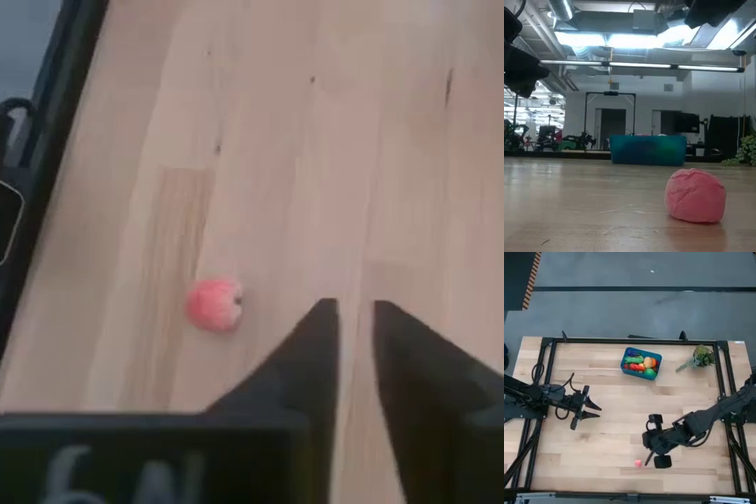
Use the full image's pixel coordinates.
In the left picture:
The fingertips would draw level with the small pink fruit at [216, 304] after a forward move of 11 centimetres.
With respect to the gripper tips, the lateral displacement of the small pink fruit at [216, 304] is 6 centimetres left.
